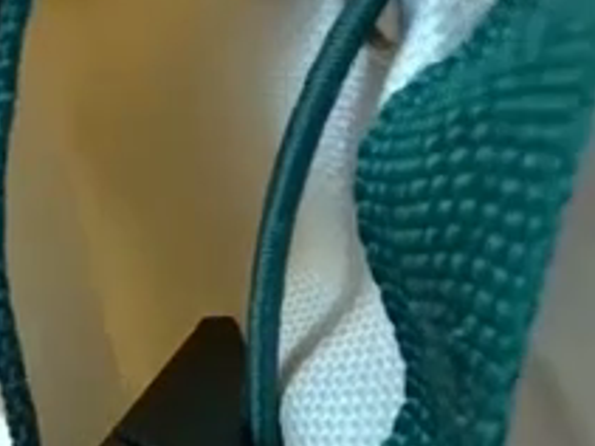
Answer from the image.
How much distance separates the camera from point (170,379) in centimetres? -> 8.6 cm
How much distance separates the camera from point (311,419) in centimetres? -> 7.9 cm
How much distance separates the camera from point (582,413) in centimetres? -> 22.5 cm
How much distance separates the camera from point (365,407) in centimetres? -> 7.7 cm
